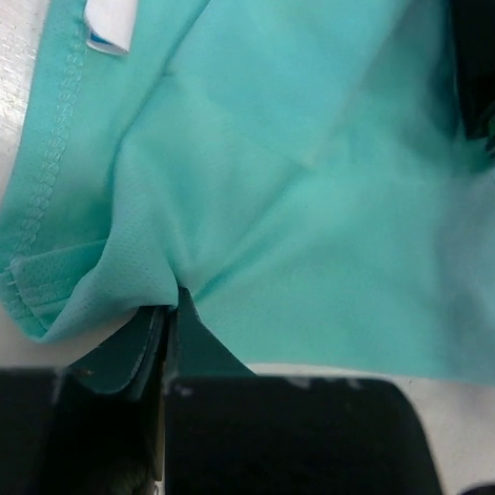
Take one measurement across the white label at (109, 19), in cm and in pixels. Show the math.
True span ≈ 1.6 cm
Opposite edges: (83, 15), (134, 24)
Span in the image = √((134 − 83)² + (24 − 15)²) = 52 px
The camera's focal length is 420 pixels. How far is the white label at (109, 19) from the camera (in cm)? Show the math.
Distance from the camera = focal length × true span ÷ span in the image = 420 × 1.6 ÷ 52 = 12.9 cm
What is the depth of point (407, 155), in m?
0.199
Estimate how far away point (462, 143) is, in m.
0.213
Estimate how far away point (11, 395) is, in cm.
3.2
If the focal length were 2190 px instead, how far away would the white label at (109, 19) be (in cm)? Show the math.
Distance from the camera = focal length × true span ÷ span in the image = 2190 × 1.6 ÷ 52 = 67.4 cm
